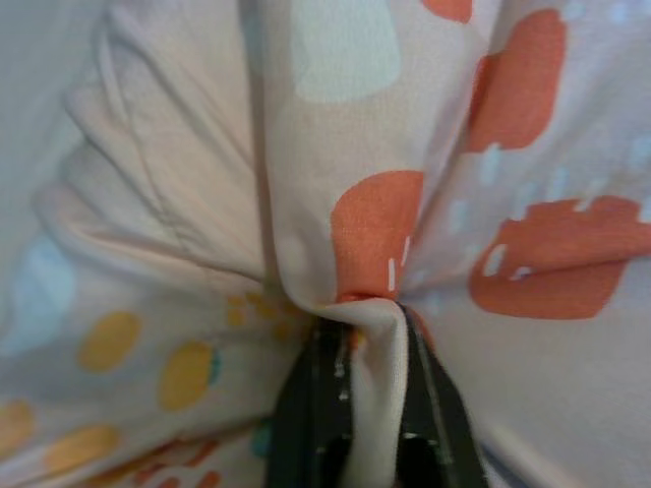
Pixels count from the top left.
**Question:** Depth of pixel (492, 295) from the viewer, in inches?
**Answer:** about 3.8 inches

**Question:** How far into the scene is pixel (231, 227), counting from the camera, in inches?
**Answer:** about 3.7 inches

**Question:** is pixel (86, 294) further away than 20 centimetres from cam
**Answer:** nope

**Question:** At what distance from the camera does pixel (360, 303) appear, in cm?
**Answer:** about 7.7 centimetres

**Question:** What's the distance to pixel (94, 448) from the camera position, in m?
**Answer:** about 0.090 metres

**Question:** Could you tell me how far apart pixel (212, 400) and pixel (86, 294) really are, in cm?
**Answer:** about 3.5 centimetres

